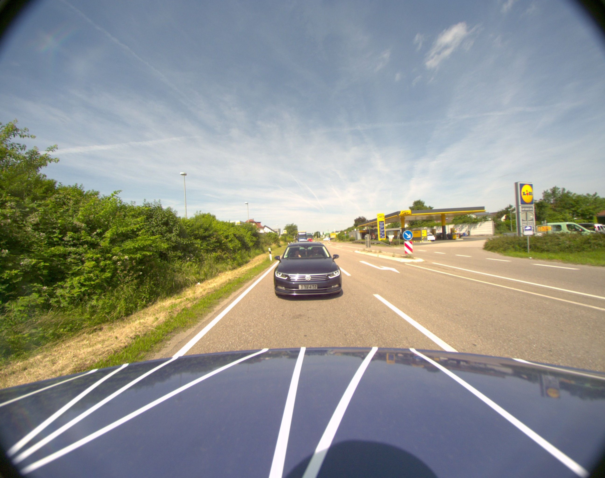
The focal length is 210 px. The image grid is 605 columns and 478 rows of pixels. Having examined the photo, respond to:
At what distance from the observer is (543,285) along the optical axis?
659 cm

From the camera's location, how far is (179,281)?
28.7ft

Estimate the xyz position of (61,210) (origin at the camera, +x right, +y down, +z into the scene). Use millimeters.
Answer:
(-7605, -962, 6673)

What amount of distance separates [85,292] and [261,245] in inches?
969

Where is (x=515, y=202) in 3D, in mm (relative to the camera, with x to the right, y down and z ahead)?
(19335, -3564, 19409)

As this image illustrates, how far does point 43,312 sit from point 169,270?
4730mm

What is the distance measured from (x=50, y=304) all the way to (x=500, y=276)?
46.1 ft

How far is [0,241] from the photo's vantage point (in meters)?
4.91

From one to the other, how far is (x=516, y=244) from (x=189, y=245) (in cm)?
2179

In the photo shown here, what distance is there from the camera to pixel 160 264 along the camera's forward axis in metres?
8.76

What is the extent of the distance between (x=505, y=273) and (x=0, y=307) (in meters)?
15.6

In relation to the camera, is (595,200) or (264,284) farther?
(595,200)

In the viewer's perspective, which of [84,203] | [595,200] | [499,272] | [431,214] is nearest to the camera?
[84,203]

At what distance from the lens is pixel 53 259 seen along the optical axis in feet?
17.6

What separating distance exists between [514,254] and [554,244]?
198 cm

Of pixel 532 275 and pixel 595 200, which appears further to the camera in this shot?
pixel 595 200

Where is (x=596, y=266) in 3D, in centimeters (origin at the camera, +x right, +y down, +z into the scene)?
(1289, 112, 934)

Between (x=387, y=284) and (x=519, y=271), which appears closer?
(x=387, y=284)

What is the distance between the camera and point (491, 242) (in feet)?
65.4

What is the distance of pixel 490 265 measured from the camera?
1110 centimetres

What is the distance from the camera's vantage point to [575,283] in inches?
262

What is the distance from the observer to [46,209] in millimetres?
5453

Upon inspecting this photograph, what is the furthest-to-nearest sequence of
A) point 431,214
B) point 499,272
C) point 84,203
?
point 431,214 > point 499,272 > point 84,203
